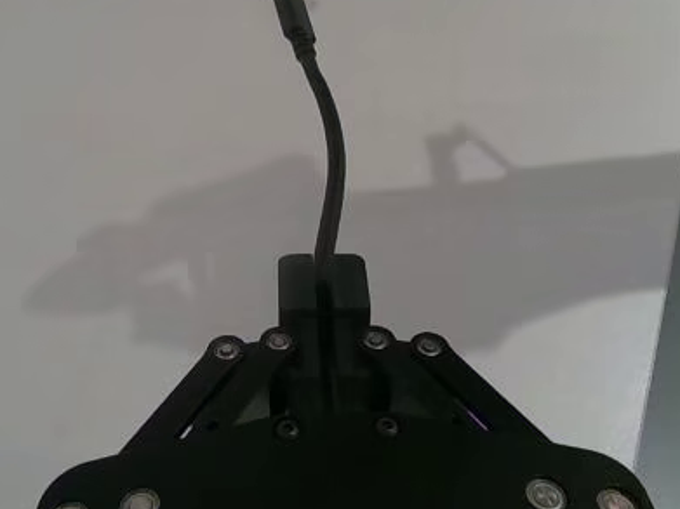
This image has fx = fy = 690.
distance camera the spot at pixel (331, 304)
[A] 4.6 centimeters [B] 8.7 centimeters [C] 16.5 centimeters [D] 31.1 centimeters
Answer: [C] 16.5 centimeters
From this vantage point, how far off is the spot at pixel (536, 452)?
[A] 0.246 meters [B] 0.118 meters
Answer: [B] 0.118 meters
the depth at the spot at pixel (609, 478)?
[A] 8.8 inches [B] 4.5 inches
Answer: [B] 4.5 inches
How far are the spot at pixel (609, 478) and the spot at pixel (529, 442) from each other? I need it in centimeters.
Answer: 1.3 centimeters.
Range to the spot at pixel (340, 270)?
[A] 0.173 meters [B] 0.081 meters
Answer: [A] 0.173 meters
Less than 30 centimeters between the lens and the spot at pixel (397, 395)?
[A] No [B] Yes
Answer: [B] Yes
